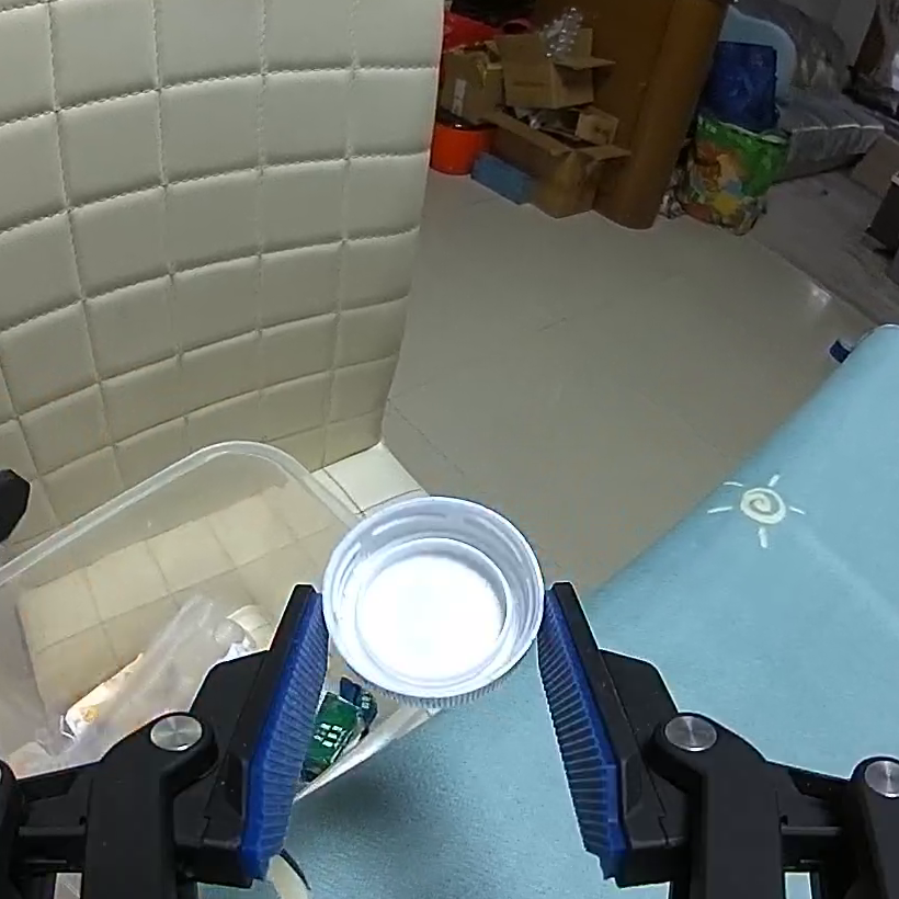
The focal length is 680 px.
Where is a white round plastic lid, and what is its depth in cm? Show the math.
Pixel: (434, 582)
Edges: (348, 662), (520, 533)
Size in the image = √((520 − 348)² + (662 − 533)²) = 215 px
Real size ≈ 4.1 cm
Distance = focal length × real size / size in the image = 680 × 4.1 / 215 = 13.0 cm
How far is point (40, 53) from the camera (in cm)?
27.2
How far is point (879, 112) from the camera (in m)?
3.833
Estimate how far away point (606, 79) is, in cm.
188.9
